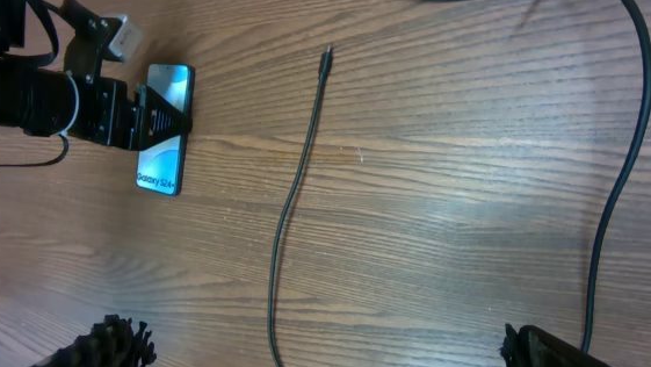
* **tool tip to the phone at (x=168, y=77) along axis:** 40.1 centimetres
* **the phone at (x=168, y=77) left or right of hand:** Left
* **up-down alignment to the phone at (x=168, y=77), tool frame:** 2.4 centimetres up
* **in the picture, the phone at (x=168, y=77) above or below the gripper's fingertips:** Above
